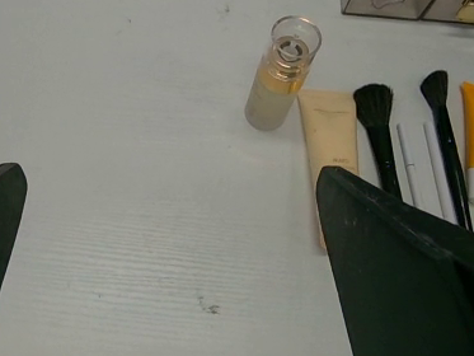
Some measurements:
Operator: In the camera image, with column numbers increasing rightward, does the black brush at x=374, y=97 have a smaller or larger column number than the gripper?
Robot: Larger.
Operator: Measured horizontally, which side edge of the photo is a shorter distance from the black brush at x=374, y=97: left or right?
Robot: Right.
